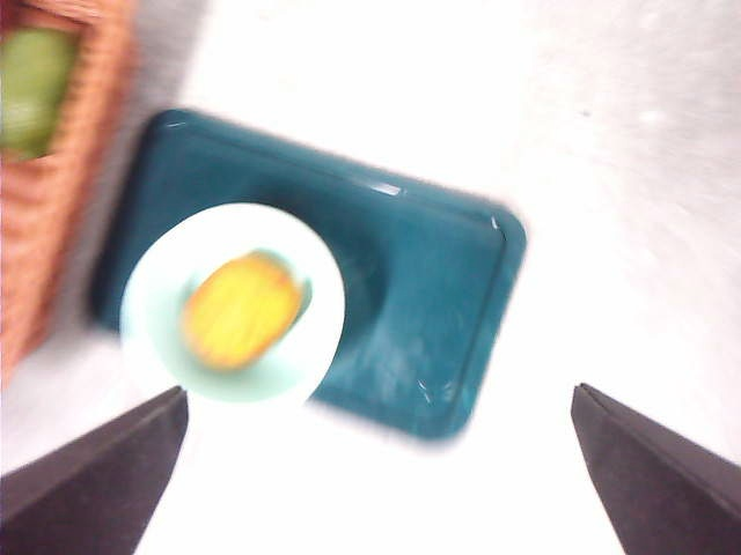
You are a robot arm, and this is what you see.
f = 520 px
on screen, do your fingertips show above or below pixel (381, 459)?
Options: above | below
above
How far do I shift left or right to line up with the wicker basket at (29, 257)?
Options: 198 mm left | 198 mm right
198 mm left
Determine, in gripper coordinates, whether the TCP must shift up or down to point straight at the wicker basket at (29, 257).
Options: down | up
down
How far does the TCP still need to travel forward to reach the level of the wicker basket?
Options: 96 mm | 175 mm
175 mm
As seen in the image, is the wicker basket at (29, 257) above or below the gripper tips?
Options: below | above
above
